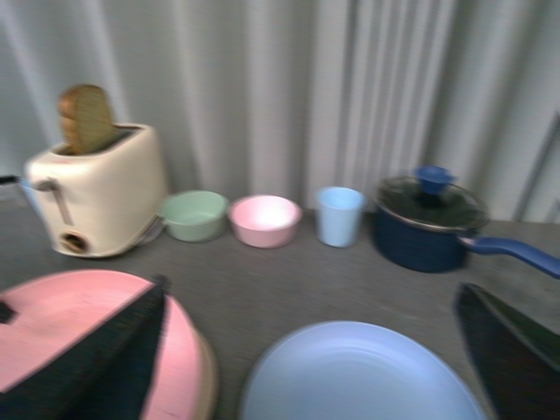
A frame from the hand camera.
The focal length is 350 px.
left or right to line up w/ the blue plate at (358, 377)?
right

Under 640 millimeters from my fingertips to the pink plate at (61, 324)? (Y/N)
Y

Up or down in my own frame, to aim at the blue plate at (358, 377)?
down

